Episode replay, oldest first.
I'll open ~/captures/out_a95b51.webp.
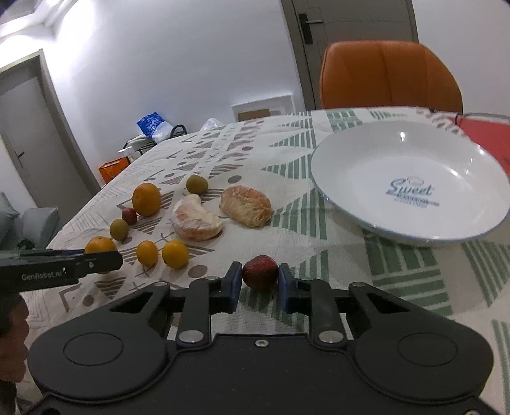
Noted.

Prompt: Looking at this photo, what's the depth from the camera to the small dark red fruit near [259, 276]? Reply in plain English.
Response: Close to 5.6 inches.

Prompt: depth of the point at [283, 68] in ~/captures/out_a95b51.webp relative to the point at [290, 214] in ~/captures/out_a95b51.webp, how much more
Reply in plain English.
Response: I'd say 47.4 inches.

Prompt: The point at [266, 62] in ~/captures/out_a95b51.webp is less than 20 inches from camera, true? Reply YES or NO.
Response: NO

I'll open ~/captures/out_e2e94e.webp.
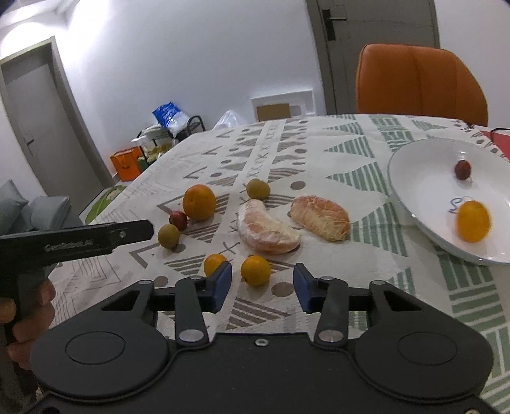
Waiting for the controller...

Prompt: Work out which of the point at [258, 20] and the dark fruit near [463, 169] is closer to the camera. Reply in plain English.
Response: I'd say the dark fruit near [463, 169].

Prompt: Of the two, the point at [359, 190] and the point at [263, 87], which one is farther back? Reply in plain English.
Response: My answer is the point at [263, 87].

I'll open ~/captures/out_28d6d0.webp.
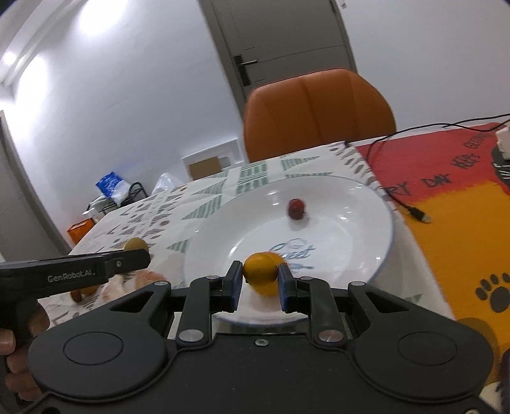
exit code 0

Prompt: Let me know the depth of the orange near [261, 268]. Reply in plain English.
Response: About 5.0 inches from the camera.

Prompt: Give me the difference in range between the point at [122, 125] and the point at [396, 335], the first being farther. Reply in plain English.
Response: Something like 61.2 inches.

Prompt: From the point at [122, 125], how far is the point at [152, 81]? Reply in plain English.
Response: It's about 17.8 inches.

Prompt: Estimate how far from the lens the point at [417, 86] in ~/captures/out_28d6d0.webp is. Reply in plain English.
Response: Somewhere near 35.0 inches.

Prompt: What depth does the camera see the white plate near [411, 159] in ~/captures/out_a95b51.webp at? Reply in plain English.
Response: Depth: 9.3 inches.

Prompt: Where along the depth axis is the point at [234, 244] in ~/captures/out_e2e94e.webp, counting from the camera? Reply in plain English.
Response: 9.5 inches or so.

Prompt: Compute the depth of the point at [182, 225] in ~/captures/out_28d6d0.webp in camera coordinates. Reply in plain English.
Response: Its depth is about 14.4 inches.

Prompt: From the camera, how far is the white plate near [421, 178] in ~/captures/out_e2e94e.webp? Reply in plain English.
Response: It's 9.1 inches away.

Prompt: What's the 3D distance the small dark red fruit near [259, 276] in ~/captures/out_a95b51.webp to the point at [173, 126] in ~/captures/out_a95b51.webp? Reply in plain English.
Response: ~80.7 inches

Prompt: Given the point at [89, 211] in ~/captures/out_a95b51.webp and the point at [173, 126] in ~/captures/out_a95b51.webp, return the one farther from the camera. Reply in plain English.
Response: That would be the point at [173, 126] in ~/captures/out_a95b51.webp.

